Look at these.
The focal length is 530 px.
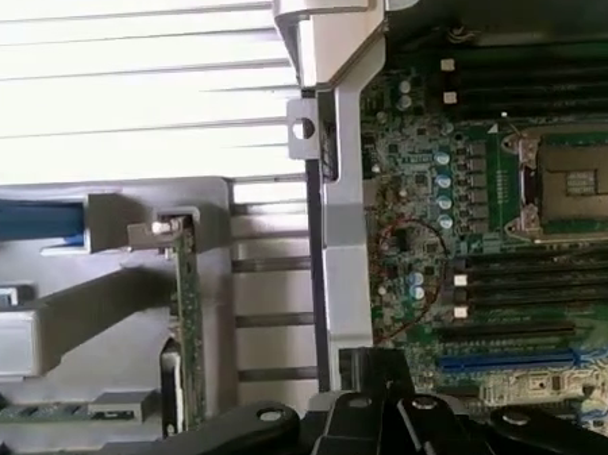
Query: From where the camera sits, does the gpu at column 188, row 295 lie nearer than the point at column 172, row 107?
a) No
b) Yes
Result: b)
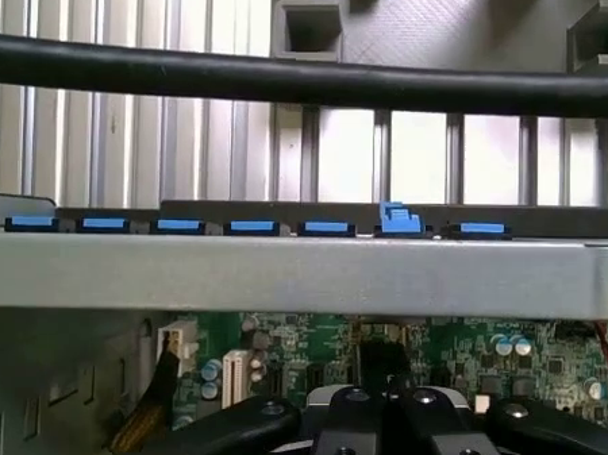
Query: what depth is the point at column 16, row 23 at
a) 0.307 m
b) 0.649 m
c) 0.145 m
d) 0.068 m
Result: a)
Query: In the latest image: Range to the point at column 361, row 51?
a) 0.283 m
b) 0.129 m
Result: a)
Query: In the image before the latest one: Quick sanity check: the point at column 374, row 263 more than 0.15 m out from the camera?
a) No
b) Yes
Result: b)
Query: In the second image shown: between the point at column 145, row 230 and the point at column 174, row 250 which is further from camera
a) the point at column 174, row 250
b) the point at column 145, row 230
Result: b)
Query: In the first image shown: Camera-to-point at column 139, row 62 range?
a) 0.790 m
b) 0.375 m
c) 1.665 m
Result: b)
